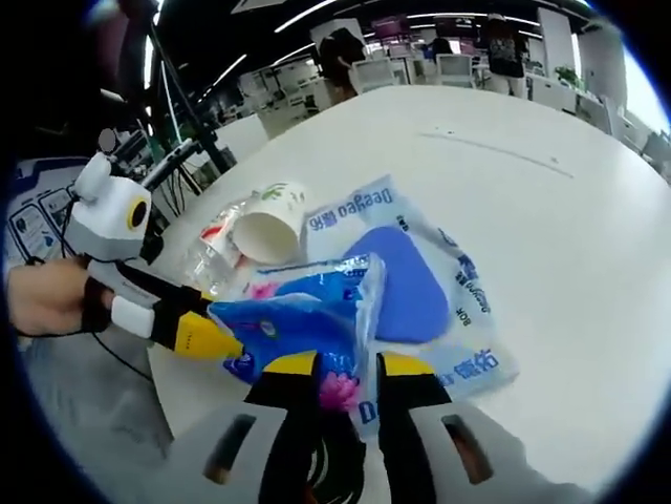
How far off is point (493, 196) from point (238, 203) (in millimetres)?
307

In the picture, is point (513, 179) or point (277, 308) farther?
point (513, 179)

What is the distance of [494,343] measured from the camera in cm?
11.2

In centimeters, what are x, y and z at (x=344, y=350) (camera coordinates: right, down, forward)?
(-0.1, 5.5, 12.2)

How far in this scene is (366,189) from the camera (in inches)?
8.86

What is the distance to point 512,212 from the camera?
0.607 ft

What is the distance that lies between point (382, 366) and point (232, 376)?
145 millimetres

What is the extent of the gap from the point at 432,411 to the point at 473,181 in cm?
26.0

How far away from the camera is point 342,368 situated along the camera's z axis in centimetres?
11.7

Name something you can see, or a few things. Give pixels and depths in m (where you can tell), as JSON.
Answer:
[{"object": "clear Deeyeo bag", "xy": [440, 261]}, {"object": "pack", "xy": [304, 315], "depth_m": 0.137}, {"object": "black cable coil", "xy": [338, 462]}]

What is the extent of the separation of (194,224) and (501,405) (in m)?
0.537

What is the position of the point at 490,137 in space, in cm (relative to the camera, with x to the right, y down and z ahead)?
(26.2, -21.6, 29.6)

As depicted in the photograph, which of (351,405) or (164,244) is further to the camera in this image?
(164,244)

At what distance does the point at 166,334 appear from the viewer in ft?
0.355

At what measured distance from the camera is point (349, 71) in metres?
2.024

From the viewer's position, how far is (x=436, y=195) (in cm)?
23.0

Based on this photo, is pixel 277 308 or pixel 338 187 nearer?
pixel 277 308

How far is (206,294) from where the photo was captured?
0.189 metres
